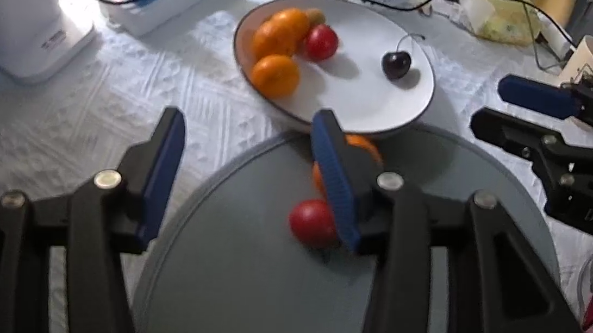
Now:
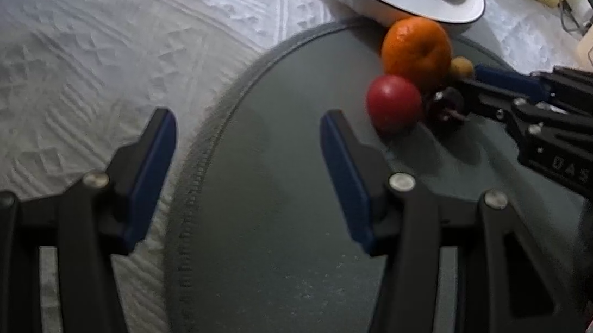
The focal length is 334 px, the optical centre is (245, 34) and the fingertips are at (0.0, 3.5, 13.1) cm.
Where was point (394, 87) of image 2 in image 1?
[314, 210]
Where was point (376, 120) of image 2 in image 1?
[299, 240]
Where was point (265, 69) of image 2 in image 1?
[203, 197]
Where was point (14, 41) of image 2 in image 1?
out of view
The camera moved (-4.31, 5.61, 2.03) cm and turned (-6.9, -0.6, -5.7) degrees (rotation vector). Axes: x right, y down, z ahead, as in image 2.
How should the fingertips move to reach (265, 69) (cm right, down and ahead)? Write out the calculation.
Same point in image 1: (203, 197)
Lens distortion: too large to triangulate
Estimated depth ≈ 18.0 cm
Right of the camera = (x - centre x) · depth / focal length = (265 - 245) · 18.0 / 334 = 1.1 cm
Down from the camera = (y - centre y) · depth / focal length = (69 - 34) · 18.0 / 334 = 1.9 cm
Offset = (right, down, depth) - fingertips = (1.1, 1.9, 18.0) - (0.0, 3.5, 13.1) = (1.1, -1.6, 4.9) cm
Between the fingers? no
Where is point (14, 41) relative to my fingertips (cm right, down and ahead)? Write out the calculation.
Same point in image 1: out of view, so can't triangulate
Estimated depth ≈ 15.7 cm
Right of the camera ≈ -13.2 cm
Down from the camera ≈ 0.4 cm
Offset = (right, down, depth) - fingertips = (-13.2, 0.4, 15.7) - (0.0, 3.5, 13.1) = (-13.2, -3.1, 2.6) cm
Between the fingers? no
